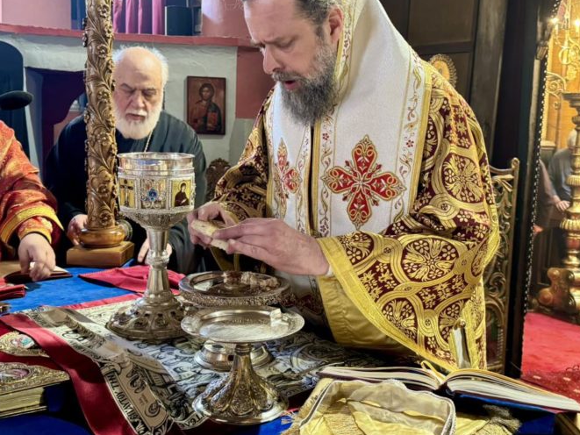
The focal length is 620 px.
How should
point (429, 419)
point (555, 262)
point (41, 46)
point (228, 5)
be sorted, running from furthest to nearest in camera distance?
point (555, 262) > point (228, 5) > point (41, 46) > point (429, 419)

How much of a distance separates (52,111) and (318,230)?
2.44 metres

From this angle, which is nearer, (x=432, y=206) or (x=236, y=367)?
(x=236, y=367)

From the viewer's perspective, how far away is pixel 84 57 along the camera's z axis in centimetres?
408

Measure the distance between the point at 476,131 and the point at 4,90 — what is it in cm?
259

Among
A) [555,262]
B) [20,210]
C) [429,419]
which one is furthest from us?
[555,262]

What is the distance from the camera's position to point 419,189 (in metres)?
2.04

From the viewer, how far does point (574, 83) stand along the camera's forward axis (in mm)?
6998

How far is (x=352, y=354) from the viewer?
1.87 meters

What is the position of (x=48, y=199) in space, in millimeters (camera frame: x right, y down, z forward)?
(-1223, -93, 3209)

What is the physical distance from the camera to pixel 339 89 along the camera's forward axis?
2.16m

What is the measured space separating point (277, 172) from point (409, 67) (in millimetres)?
647

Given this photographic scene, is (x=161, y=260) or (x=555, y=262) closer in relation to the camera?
(x=161, y=260)

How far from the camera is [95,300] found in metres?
2.47

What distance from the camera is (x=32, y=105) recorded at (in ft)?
12.6

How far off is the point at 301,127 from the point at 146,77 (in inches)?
93.1

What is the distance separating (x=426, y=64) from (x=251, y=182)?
0.81m

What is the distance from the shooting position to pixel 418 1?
526cm

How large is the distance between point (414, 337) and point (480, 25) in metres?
3.70

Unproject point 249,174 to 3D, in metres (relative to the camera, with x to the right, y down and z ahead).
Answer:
(-0.16, -0.17, 2.48)

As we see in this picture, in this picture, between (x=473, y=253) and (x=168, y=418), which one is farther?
(x=473, y=253)

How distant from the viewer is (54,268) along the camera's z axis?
2.84 m

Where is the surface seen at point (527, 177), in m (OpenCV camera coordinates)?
(1.91, -0.32, 4.96)
